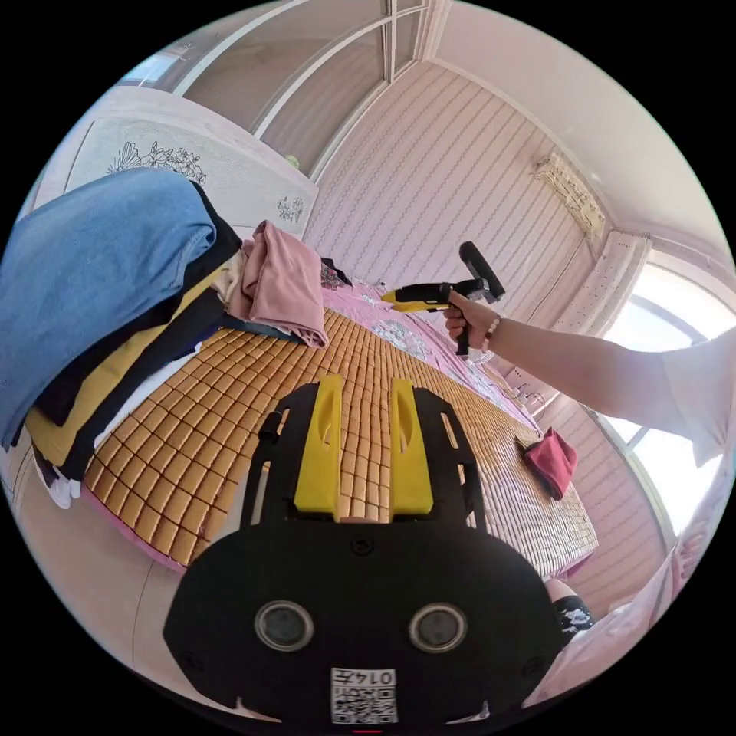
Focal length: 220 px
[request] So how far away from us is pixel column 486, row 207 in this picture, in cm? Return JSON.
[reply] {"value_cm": 142.2}
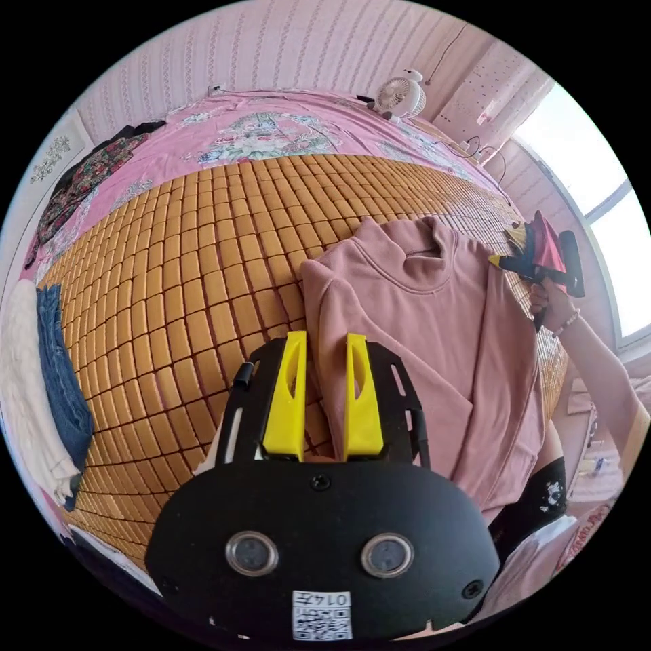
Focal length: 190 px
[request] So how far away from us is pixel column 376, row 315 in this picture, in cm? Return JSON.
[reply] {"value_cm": 20.0}
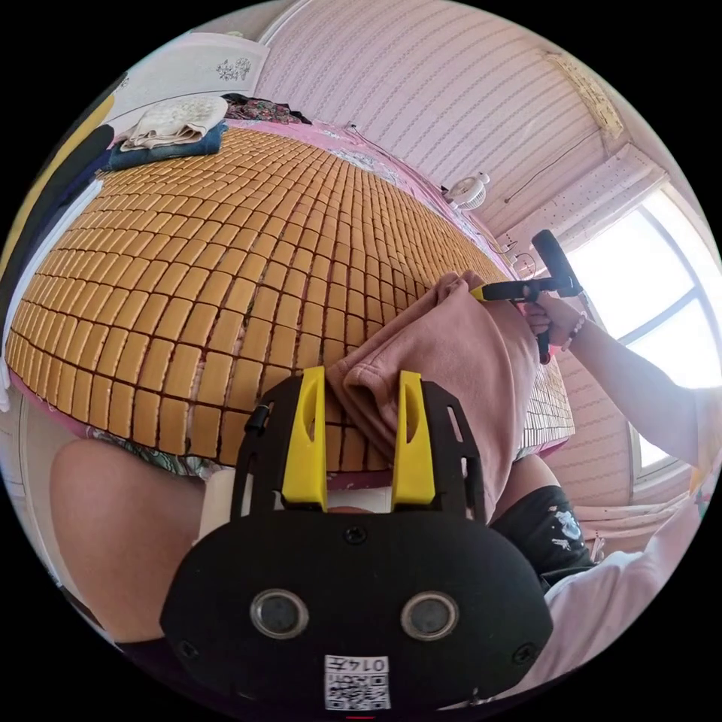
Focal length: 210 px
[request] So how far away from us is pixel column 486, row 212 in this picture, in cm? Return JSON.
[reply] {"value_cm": 151.3}
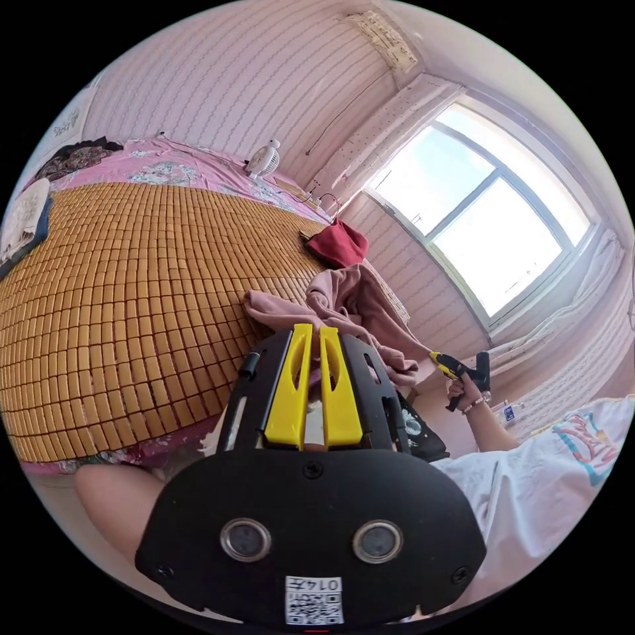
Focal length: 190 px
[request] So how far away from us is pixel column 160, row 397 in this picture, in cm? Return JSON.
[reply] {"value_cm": 19.2}
